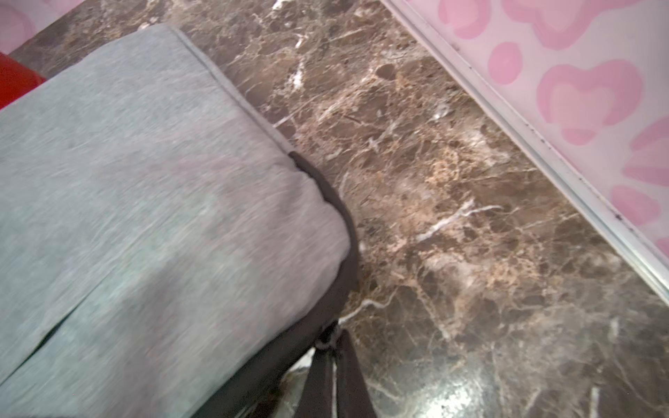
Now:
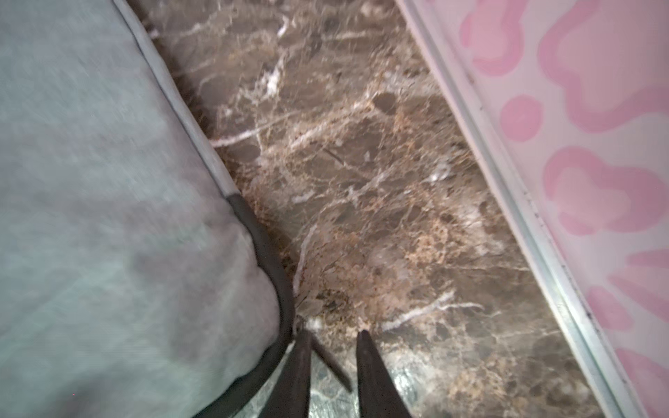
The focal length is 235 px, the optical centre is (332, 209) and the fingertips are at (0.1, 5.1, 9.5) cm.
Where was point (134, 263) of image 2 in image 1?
[223, 192]
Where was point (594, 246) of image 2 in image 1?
[600, 148]
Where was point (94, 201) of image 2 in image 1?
[190, 163]
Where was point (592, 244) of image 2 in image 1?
[597, 147]
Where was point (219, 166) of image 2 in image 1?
[278, 134]
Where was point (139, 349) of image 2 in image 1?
[228, 253]
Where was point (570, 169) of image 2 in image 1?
[557, 87]
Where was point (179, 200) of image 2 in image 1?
[253, 152]
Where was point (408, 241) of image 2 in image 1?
[425, 168]
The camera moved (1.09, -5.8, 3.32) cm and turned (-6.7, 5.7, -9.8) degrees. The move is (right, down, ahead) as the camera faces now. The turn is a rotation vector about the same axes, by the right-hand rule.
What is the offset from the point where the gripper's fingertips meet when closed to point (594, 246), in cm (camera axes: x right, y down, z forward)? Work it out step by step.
Same point in image 1: (600, 148)
Lens distortion: small, but non-square pixels can throw off triangulation
Depth ≈ 16.8 cm
Right of the camera ≈ 18.9 cm
Down from the camera ≈ 2.4 cm
From the fingertips = (right, down, depth) − fingertips = (18.9, 2.4, 16.8) − (0.1, 5.1, 9.5) = (18.8, -2.7, 7.3) cm
Would closing now pinch that exact spot? no
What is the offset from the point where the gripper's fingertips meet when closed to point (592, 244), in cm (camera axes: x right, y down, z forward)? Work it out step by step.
Same point in image 1: (597, 147)
Lens distortion: small, but non-square pixels can throw off triangulation
Depth ≈ 16.9 cm
Right of the camera ≈ 18.8 cm
Down from the camera ≈ 2.3 cm
From the fingertips = (right, down, depth) − fingertips = (18.8, 2.3, 16.9) − (0.1, 5.1, 9.5) = (18.7, -2.8, 7.4) cm
Would closing now pinch that exact spot? no
